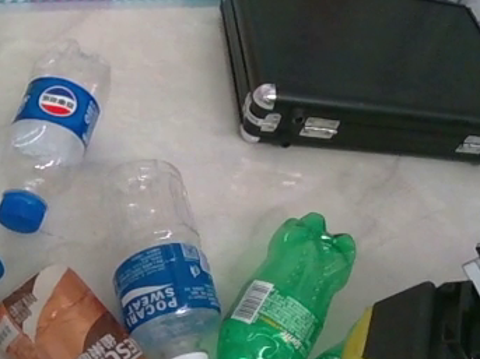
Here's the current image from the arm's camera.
Prompt: Of the blue-capped bottle at <52, 126> and the blue cap at <21, 210>, which object has the smaller physical size?
Response: The blue cap.

Prompt: For the green plastic bottle at <270, 331> to end up at the blue-capped bottle at <52, 126>, does it shift right or left?
Response: Left.

Prompt: Which vertical direction in the image is the blue-capped bottle at <52, 126> from the green plastic bottle at <270, 331>? Answer up or down.
Response: Up.

Prompt: From the blue cap at <21, 210>, is the blue label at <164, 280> down or up in the frame?
Response: Down.

